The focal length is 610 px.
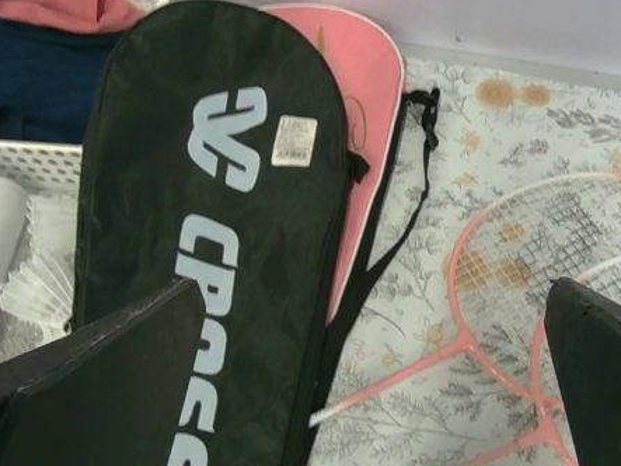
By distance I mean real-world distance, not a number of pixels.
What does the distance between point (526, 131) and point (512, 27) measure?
0.379ft

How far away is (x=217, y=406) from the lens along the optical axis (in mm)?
452

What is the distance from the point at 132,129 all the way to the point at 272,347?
8.71 inches

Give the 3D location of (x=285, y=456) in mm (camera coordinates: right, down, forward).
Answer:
(-16, 155, 430)

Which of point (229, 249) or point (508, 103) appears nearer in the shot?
point (229, 249)

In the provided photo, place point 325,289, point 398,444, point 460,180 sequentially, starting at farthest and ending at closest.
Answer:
point 460,180
point 325,289
point 398,444

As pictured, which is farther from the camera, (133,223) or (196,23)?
(196,23)

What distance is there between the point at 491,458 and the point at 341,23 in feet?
1.476

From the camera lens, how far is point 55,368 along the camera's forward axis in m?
0.094

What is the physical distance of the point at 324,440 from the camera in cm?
46.2

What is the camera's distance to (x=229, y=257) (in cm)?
51.5

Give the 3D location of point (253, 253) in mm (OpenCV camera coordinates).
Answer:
(-46, 17, 515)

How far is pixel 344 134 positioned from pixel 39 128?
0.271m

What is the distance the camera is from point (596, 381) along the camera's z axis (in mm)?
111

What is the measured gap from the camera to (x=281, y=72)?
600 millimetres

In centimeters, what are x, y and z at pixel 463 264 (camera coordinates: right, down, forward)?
(13.2, 2.7, 51.2)

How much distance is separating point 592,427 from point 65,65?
2.034 ft

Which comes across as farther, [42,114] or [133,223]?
[42,114]

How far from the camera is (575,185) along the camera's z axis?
0.532 meters

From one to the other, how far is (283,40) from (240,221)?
0.201 m

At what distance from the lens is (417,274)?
51.6cm

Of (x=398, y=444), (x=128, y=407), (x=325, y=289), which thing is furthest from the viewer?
(x=325, y=289)

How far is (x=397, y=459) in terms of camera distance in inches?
17.60
